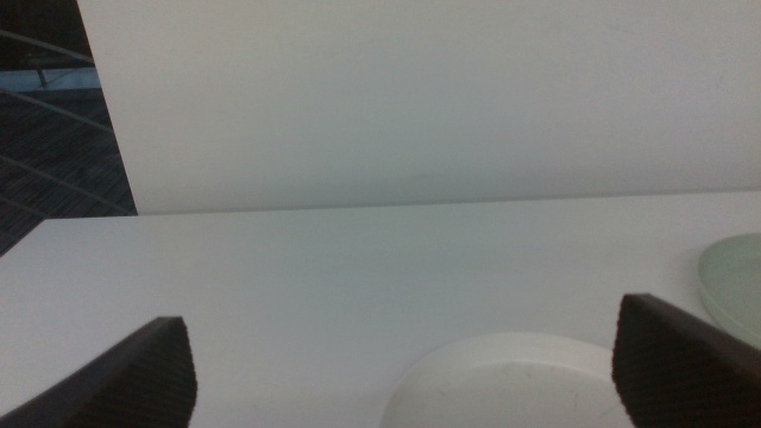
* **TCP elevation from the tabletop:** 0.18 m
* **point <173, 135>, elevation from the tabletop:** 0.08 m
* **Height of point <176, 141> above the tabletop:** 0.07 m
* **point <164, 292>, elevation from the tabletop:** 0.00 m
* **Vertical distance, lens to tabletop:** 0.26 m
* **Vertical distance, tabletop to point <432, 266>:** 0.00 m
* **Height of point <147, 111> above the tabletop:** 0.10 m
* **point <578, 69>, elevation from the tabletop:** 0.13 m
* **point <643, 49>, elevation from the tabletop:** 0.15 m
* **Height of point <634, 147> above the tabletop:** 0.04 m
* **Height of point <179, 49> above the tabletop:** 0.17 m
